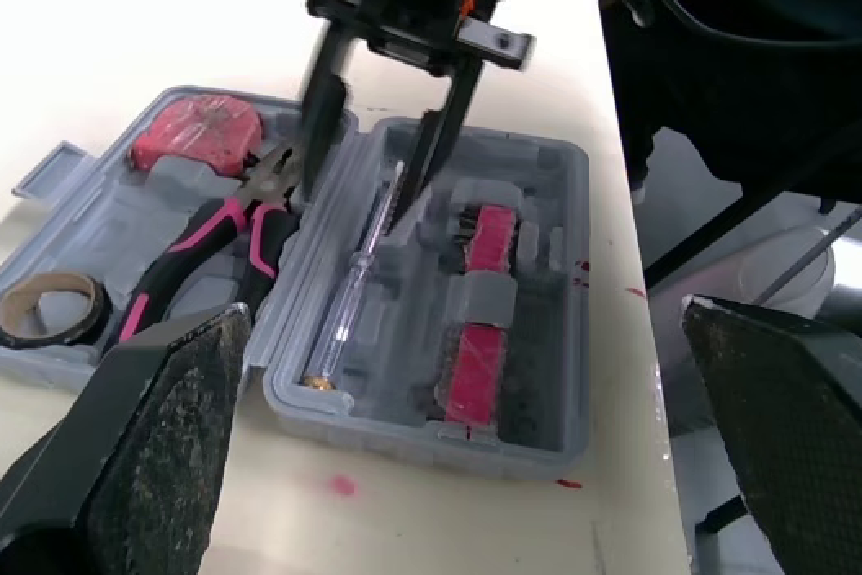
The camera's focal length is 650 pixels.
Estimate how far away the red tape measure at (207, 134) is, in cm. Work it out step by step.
Actual size ≈ 6.0 cm
Opposite edges: (146, 129), (261, 139)
Size in pixels = sqrt((261 - 146)^2 + (139 - 129)^2) = 115 px
Distance = focal length * actual size / size in pixels = 650 * 6.0 / 115 = 33.9 cm
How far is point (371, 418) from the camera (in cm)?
22.2
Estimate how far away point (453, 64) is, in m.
0.259
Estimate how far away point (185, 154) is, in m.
0.325
